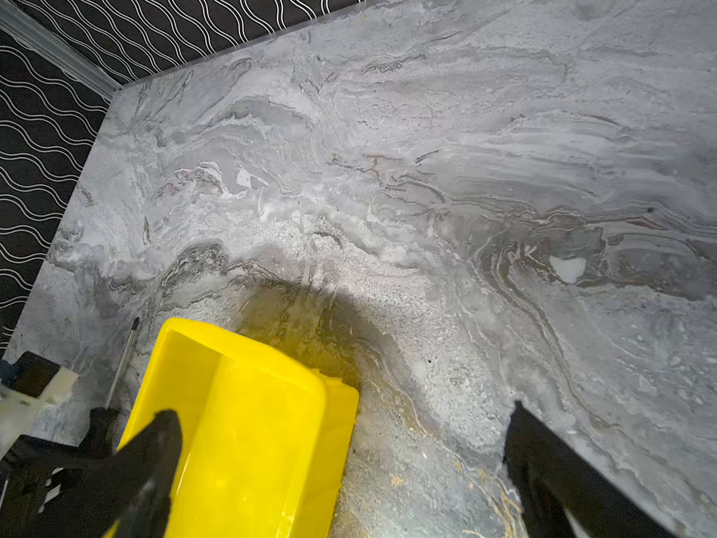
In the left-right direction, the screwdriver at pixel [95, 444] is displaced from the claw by 0.282 meters left.
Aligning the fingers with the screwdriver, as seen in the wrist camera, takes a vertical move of 0.272 meters down.
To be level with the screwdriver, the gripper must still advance 0.177 meters.
